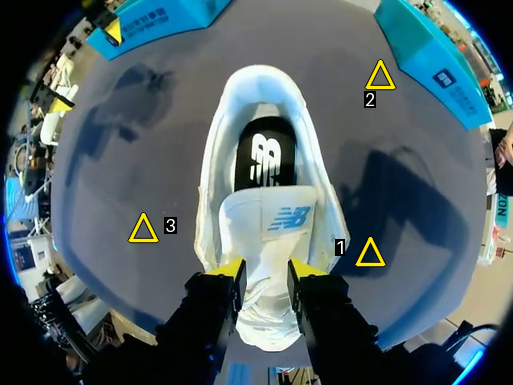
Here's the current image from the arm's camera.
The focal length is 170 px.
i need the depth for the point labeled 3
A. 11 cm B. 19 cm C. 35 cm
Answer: B
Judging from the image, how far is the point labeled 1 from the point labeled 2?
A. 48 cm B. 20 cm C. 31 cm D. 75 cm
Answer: C
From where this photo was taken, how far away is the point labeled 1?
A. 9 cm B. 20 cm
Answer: B
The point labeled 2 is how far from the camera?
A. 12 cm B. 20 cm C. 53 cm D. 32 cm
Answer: B
